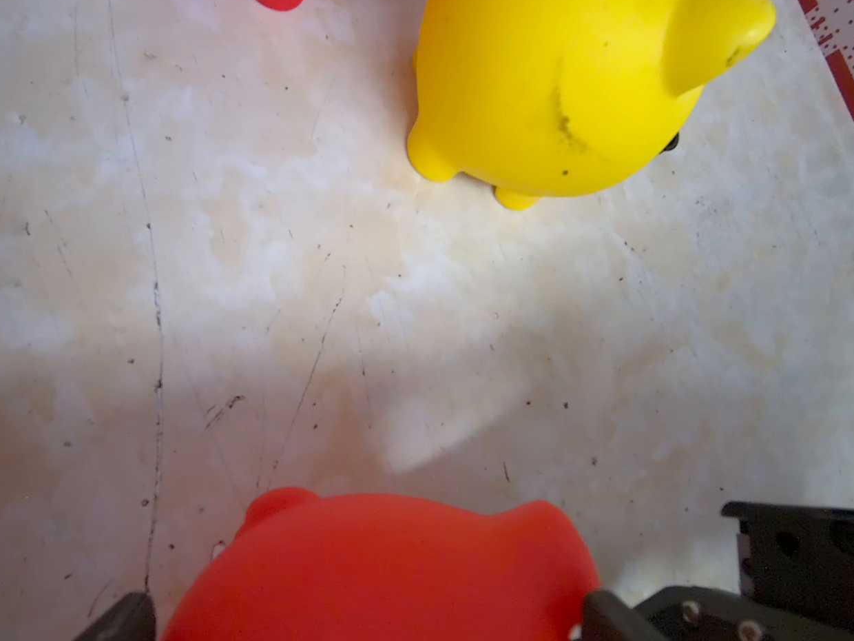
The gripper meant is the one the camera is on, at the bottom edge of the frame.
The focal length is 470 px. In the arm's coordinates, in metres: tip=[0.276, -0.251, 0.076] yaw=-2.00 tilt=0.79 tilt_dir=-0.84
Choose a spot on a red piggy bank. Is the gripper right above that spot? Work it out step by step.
Red piggy bank: at (391, 605)
Spot straight below the gripper: (364, 618)
Offset right in the picture ≈ 0.000 m
Offset up in the picture ≈ 0.004 m
Picture right, in the arm's axes = (cos(yaw), sin(yaw)) = (cos(-2.00), sin(-2.00)) = (-0.416, -0.909)
Picture up, in the arm's axes = (-sin(yaw), cos(yaw)) = (0.909, -0.416)
Move = offset right × picture right + offset up × picture up = 0.000 × (-0.416, -0.909) + 0.004 × (0.909, -0.416) = (0.004, -0.002) m
Goal = tip + move = (0.276, -0.251) + (0.004, -0.002) = (0.280, -0.253) m
Distance to move = √(0.004² + (-0.002)²) = 0.004 m
Lined up (within 0.02 m)? 0.004 < 0.02, so yes
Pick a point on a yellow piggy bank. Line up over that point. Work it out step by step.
Yellow piggy bank: at (575, 45)
Spot straight below the gripper: (364, 618)
Offset right in the picture ≈ 0.072 m
Offset up in the picture ≈ 0.154 m
Picture right, in the arm's axes = (cos(yaw), sin(yaw)) = (cos(-2.00), sin(-2.00)) = (-0.416, -0.909)
Picture up, in the arm's axes = (-sin(yaw), cos(yaw)) = (0.909, -0.416)
Move = offset right × picture right + offset up × picture up = 0.072 × (-0.416, -0.909) + 0.154 × (0.909, -0.416) = (0.110, -0.130) m
Goal = tip + move = (0.276, -0.251) + (0.110, -0.130) = (0.386, -0.381) m
Distance to move = √(0.110² + (-0.130)²) = 0.170 m
Already lined up (within 0.02 m)? 0.170 ≥ 0.02, so no
